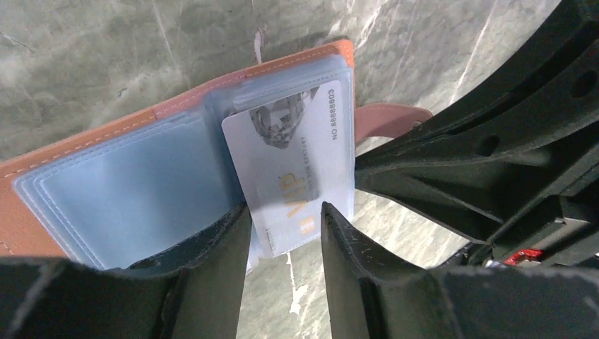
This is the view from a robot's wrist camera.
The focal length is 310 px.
On a centred gripper, which side is a bumper pad against the wallet least needed, right or left?
=> right
If you cut the photo in half but wanted to keep the wallet, which half would you throw away, left or right?
=> right
